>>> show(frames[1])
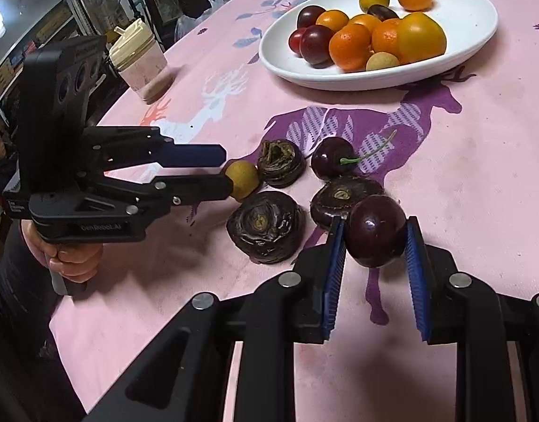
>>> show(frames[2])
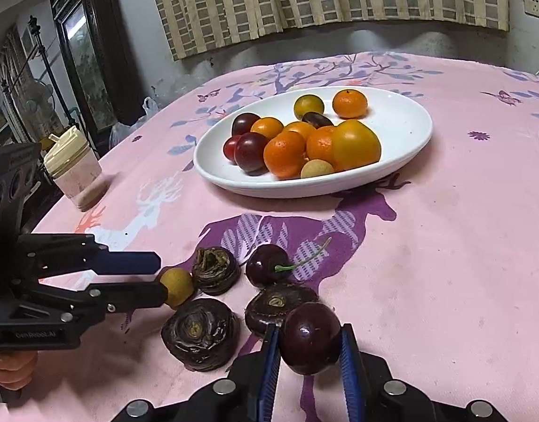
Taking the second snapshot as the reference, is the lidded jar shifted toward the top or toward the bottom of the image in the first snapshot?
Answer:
toward the top
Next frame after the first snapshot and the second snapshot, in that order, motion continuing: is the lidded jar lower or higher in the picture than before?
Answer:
lower
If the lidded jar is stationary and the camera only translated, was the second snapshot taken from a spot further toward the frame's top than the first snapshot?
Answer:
yes
